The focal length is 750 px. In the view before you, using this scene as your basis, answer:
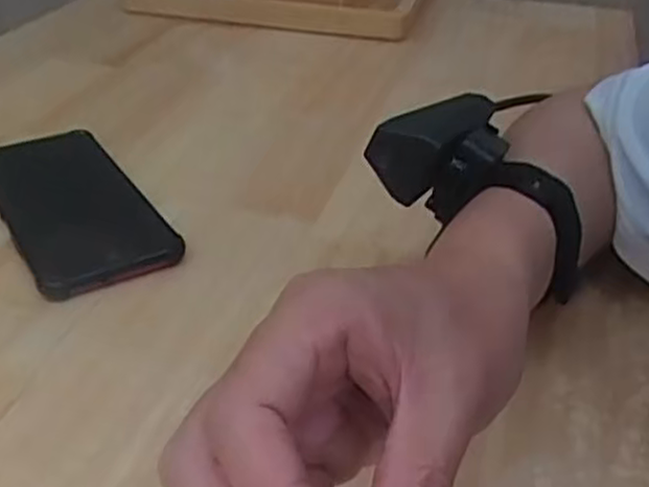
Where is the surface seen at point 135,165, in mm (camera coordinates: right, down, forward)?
(-125, -51, 489)

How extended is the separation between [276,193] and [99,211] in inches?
4.29

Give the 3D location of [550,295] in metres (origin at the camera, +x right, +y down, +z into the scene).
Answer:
(0.094, 0.022, 0.319)

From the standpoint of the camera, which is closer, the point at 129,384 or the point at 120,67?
the point at 129,384

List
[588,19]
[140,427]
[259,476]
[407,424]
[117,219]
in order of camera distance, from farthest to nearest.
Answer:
[588,19], [117,219], [140,427], [407,424], [259,476]

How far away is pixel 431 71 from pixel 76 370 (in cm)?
47.1

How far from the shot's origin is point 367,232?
0.432 metres

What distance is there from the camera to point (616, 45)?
770 millimetres

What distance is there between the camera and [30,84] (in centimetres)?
61.3

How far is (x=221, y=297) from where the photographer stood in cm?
38.4

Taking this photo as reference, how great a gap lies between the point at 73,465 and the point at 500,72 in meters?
0.543

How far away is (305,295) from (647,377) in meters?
0.219

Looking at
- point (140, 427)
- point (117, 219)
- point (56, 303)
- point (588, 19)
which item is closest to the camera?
point (140, 427)

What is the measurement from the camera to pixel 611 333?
0.369 metres

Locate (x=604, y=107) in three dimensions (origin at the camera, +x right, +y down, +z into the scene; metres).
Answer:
(0.135, -0.066, 0.369)

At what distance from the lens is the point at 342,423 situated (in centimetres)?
20.7

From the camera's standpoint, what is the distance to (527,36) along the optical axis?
751 millimetres

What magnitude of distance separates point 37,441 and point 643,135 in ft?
0.958

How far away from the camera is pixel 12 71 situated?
643mm

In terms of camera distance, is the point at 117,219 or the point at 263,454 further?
the point at 117,219

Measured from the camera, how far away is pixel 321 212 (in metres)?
0.454

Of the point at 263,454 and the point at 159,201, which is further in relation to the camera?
the point at 159,201

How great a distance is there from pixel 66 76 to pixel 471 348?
0.527 metres
